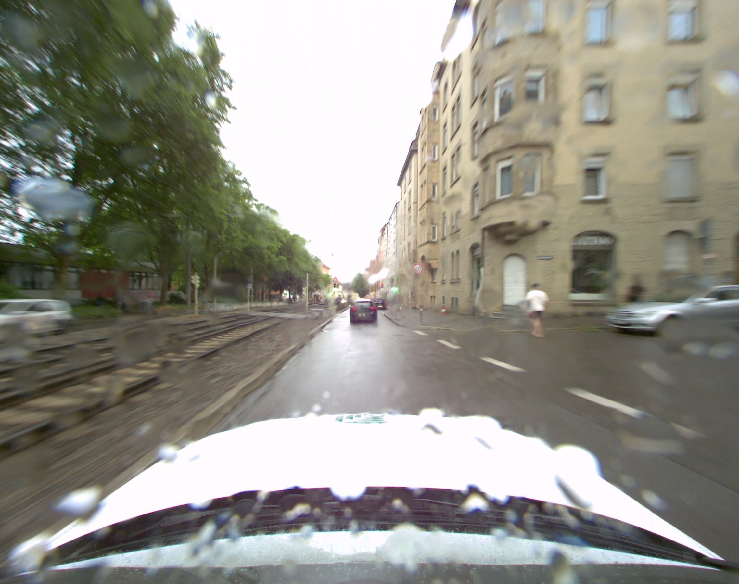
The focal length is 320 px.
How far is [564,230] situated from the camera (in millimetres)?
14296

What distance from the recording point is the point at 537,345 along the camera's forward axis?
900cm

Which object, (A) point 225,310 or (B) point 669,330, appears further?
(A) point 225,310

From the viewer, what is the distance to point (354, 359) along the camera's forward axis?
7784 millimetres

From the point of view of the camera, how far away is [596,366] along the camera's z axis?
21.0ft

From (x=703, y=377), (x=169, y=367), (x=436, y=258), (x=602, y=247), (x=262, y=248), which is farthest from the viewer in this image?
(x=262, y=248)

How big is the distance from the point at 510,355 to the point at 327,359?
4505mm

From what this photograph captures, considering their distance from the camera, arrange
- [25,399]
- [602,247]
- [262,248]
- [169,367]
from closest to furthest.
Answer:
1. [25,399]
2. [169,367]
3. [602,247]
4. [262,248]

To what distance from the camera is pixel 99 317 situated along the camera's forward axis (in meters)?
19.3

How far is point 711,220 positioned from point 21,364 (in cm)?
2478

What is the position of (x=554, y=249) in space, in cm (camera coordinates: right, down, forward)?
(811, -185, 1429)

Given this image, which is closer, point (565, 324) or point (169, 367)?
point (169, 367)

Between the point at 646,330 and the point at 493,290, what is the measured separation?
6527 mm

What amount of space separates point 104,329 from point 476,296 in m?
18.8

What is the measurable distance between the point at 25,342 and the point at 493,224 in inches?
737

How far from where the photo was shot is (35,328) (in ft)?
36.4

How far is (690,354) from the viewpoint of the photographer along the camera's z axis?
7.14m

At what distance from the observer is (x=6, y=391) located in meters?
5.08

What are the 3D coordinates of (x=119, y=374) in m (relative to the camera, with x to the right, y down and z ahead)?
(-5.48, 1.79, 6.65)

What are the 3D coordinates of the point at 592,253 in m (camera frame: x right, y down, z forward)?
(11.52, -1.96, 16.84)

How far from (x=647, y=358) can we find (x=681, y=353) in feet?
3.33

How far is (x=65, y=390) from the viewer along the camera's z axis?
5378 millimetres

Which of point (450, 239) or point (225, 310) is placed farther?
point (225, 310)
